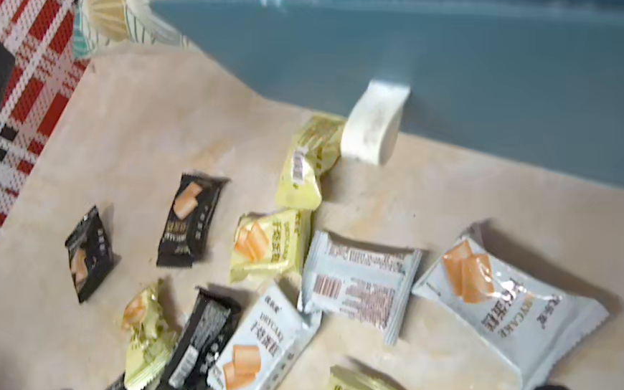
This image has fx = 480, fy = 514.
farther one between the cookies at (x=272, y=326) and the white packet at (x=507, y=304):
The cookies.
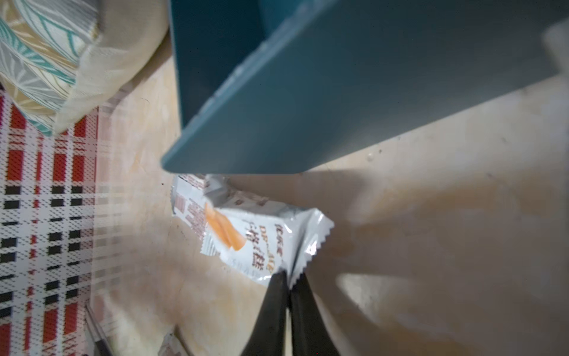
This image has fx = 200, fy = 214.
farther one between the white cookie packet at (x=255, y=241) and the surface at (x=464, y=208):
The white cookie packet at (x=255, y=241).
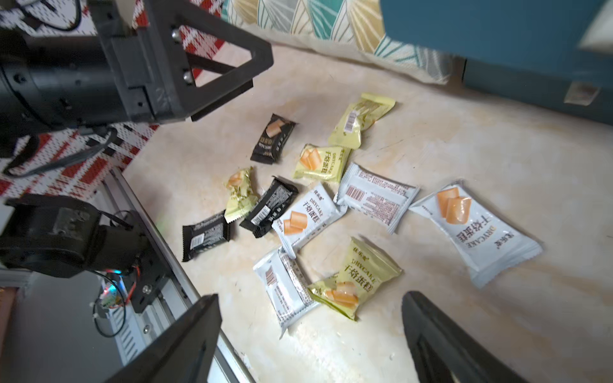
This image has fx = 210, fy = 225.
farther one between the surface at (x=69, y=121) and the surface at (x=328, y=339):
The surface at (x=328, y=339).
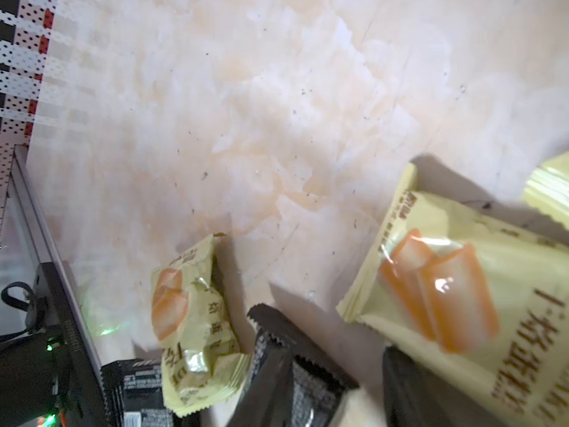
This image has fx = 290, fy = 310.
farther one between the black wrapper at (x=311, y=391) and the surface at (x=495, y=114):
The black wrapper at (x=311, y=391).
